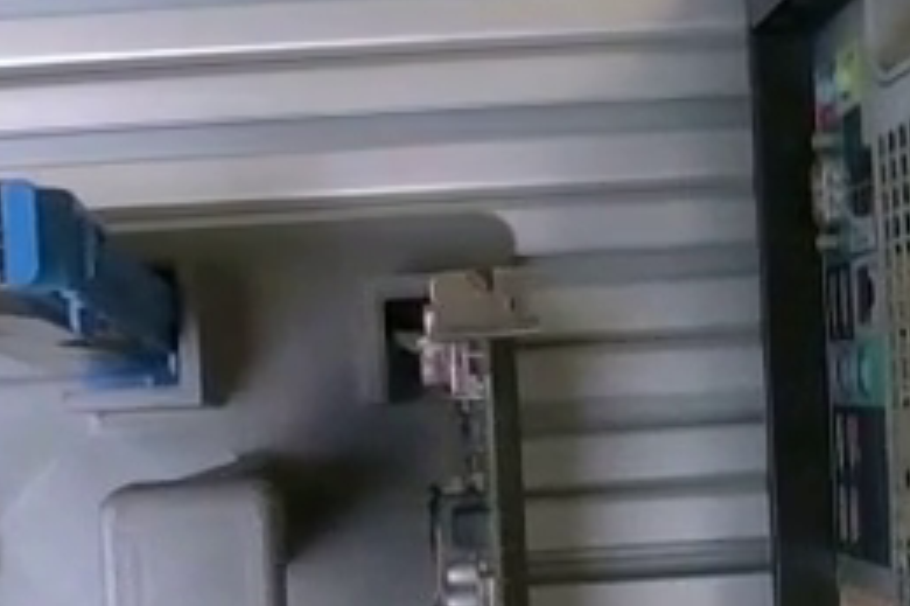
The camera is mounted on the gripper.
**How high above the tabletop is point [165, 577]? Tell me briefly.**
Point [165, 577] is 14.4 cm above the tabletop.

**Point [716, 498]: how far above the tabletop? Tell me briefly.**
Point [716, 498] is 0.0 cm above the tabletop.

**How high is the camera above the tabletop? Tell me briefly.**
The lens's height over the tabletop is 36.9 cm.

